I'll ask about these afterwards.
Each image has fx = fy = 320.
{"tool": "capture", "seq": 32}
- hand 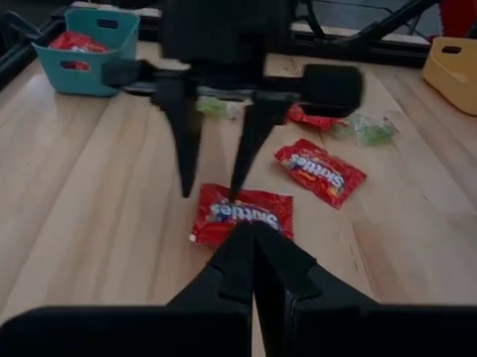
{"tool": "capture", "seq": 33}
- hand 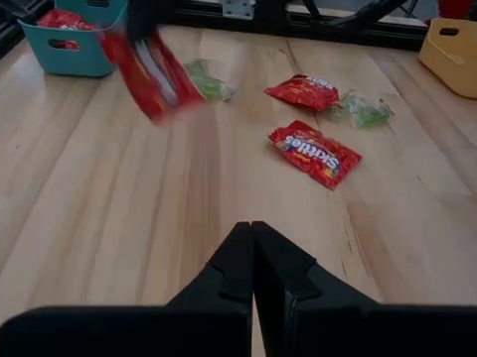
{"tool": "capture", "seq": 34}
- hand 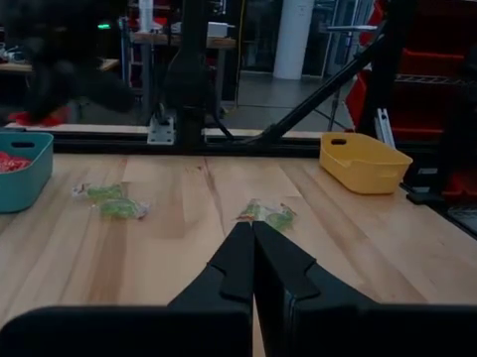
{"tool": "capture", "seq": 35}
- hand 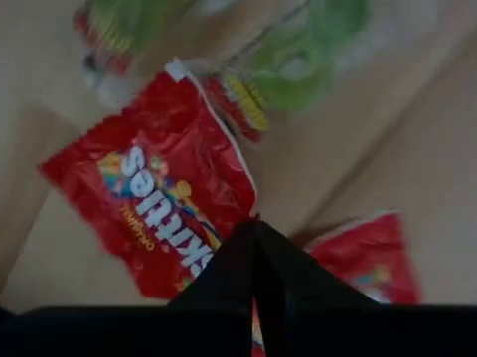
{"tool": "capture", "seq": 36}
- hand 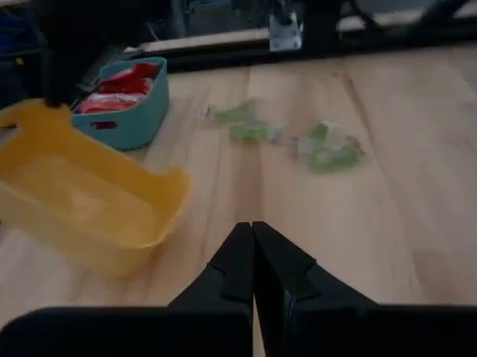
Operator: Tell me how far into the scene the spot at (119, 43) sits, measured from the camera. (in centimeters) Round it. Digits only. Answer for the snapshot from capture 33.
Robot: 23
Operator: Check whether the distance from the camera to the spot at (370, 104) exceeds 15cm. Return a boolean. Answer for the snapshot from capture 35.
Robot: False
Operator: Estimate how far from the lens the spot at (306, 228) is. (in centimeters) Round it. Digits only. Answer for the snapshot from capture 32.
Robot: 28
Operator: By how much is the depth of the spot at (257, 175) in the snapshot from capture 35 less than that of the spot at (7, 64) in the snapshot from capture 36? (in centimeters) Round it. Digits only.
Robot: 187
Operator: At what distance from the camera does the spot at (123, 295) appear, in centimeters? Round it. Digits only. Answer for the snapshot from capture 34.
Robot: 28
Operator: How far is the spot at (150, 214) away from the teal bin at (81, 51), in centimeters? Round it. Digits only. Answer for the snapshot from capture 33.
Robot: 22
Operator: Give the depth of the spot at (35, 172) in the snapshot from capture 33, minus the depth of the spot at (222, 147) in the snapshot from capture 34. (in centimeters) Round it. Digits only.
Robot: -36
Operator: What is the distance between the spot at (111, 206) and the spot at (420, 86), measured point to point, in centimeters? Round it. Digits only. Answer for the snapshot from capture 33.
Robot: 46
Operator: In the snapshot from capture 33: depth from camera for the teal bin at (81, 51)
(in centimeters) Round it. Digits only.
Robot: 34
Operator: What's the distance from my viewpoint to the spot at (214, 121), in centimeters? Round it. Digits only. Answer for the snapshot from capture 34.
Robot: 62
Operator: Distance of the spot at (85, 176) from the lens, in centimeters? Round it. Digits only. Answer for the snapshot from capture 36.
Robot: 28
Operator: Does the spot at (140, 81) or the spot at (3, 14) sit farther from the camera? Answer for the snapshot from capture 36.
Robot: spot at (3, 14)
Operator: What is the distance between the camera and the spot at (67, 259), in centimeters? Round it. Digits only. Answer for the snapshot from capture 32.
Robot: 22
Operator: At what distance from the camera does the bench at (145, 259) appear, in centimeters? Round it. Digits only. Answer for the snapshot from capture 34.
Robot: 33
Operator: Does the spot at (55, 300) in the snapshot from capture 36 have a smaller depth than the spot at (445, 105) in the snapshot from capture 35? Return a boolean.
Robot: False
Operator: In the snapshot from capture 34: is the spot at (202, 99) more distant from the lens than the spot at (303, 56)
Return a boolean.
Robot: False
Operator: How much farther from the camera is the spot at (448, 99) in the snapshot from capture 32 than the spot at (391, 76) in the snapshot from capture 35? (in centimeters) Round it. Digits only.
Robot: 38
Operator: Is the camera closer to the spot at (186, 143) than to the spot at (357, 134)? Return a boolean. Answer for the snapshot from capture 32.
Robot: True
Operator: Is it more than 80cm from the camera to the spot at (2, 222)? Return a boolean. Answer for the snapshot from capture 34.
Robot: False
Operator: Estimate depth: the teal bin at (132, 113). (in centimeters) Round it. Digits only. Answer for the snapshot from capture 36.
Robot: 36
